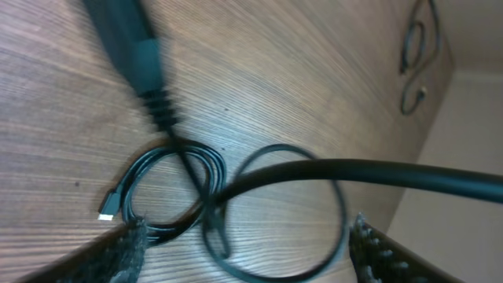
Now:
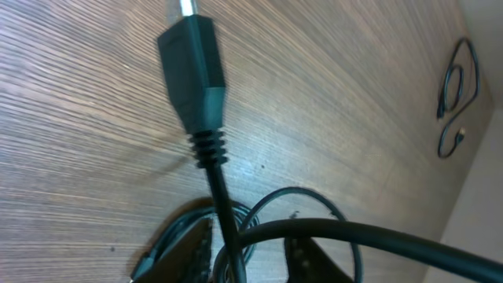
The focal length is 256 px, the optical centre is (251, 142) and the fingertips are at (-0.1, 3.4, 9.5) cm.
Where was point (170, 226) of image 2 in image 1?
[134, 164]
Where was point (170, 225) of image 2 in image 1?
[135, 162]
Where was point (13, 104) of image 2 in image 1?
out of view
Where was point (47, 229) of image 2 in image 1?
[4, 161]
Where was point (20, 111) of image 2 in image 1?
out of view
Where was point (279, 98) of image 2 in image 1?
[238, 40]
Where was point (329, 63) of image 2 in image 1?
[289, 7]
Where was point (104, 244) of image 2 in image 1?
[68, 178]
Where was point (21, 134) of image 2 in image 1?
out of view
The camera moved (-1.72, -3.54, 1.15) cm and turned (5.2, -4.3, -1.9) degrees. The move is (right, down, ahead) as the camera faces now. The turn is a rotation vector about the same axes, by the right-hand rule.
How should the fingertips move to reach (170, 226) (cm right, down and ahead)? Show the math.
In image 1: (134, 164)
Lens distortion: small
Without the rotation = (134, 164) rotated by (-5.2, 4.3, 1.9) degrees = (154, 183)
Shift in y = 183 − 226 = -43 px
Pixels from centre = 183 − 142 = 41 px
Depth = (focal length × move down − pixels from centre × move ahead) / shift = (256 × (-3.54) − 41 × 1.15) / (-43) = (-906.24 − 47.15) / (-43) = -953.39 / (-43) = 22.2 cm
Right of the camera = (x − centre x) × depth / focal length = (170 − 251) × 22.2 / 256 = -7.0 cm
Down from the camera = (y − centre y) × depth / focal length = (226 − 142) × 22.2 / 256 = 7.3 cm
Offset = (right, down, depth) − fingertips = (-7.0, 7.3, 22.2) − (-0.1, 3.4, 9.5) = (-6.9, 3.9, 12.7) cm
Would the fingertips close on that exact spot? no
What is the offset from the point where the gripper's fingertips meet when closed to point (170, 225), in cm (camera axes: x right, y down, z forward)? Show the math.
In image 1: (135, 162)
Lens distortion: small
Without the rotation = (135, 162) rotated by (-5.2, 4.3, 1.9) degrees = (155, 181)
Shift in y = 181 − 225 = -44 px
Pixels from centre = 181 − 142 = 39 px
Depth = (focal length × move down − pixels from centre × move ahead) / shift = (256 × (-3.54) − 39 × 1.15) / (-44) = (-906.24 − 44.85) / (-44) = -951.09 / (-44) = 21.6 cm
Right of the camera = (x − centre x) × depth / focal length = (170 − 251) × 21.6 / 256 = -6.8 cm
Down from the camera = (y − centre y) × depth / focal length = (225 − 142) × 21.6 / 256 = 7.0 cm
Offset = (right, down, depth) − fingertips = (-6.8, 7.0, 21.6) − (-0.1, 3.4, 9.5) = (-6.7, 3.6, 12.1) cm
Would the fingertips close on that exact spot? no
